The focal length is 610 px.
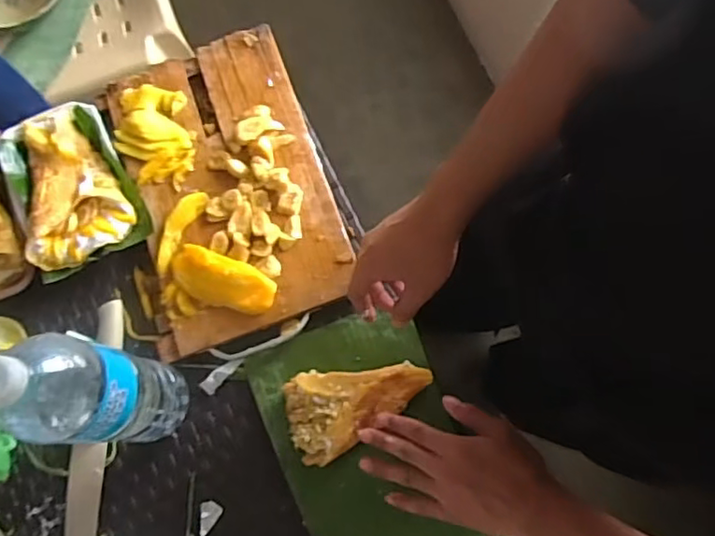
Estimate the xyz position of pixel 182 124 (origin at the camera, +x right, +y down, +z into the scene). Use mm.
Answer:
(-191, -157, 666)

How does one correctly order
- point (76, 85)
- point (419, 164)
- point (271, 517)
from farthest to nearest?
point (419, 164) > point (76, 85) > point (271, 517)

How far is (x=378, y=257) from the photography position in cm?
49.2

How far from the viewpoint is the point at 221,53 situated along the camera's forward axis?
2.264ft

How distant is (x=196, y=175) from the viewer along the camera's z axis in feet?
2.143

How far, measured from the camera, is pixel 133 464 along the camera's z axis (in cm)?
60.1

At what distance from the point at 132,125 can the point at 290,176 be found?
0.600ft

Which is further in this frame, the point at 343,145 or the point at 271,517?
the point at 343,145

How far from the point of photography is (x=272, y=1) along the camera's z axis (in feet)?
4.813

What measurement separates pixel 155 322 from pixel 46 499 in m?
0.197

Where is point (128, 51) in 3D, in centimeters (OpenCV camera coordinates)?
(-40.7, -38.4, 108.4)

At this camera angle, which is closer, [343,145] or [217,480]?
[217,480]

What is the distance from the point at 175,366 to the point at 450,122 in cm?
99.7

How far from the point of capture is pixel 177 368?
2.014 ft

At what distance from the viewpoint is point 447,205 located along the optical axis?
463 millimetres

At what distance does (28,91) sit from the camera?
0.829 metres

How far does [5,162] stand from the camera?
0.650 meters

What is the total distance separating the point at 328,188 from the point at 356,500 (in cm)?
31.6

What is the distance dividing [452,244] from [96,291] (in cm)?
40.0

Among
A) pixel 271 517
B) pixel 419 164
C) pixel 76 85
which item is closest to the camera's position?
pixel 271 517

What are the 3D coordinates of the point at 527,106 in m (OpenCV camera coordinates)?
(0.118, -0.112, 0.419)

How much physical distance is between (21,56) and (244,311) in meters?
0.759

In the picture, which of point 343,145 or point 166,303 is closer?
point 166,303
